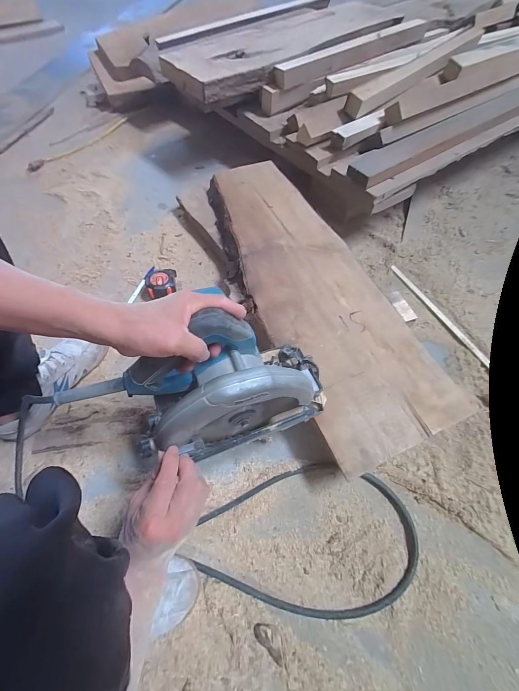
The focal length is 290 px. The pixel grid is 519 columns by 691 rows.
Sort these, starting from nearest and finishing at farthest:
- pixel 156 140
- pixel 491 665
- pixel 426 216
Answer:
pixel 491 665 → pixel 426 216 → pixel 156 140

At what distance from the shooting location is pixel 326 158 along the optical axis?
0.711 m

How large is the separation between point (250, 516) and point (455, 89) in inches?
42.19

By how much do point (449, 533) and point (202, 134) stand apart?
1.285 metres

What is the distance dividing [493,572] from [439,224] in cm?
75.3

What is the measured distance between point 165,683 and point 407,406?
48.7cm

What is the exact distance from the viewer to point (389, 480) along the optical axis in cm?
47.8

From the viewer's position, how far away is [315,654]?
37.6 cm

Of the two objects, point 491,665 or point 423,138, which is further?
point 423,138

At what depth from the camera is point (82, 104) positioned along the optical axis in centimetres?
119.8

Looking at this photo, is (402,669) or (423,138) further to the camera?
(423,138)

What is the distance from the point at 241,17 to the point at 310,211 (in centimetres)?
108.8

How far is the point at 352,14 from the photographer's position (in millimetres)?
983

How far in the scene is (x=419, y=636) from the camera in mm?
383

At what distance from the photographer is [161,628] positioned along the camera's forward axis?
0.373 metres

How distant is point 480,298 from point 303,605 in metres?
0.679

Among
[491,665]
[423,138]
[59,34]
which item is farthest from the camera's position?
[59,34]

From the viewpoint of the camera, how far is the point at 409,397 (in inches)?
18.32

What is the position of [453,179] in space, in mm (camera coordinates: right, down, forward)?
(580, -496, 878)

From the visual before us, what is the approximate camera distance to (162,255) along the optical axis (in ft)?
2.463

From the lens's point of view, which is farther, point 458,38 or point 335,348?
point 458,38

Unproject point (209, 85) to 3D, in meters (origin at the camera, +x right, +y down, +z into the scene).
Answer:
(-0.124, -0.644, 0.727)

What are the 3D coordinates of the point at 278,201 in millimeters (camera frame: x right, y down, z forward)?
(46, -350, 714)
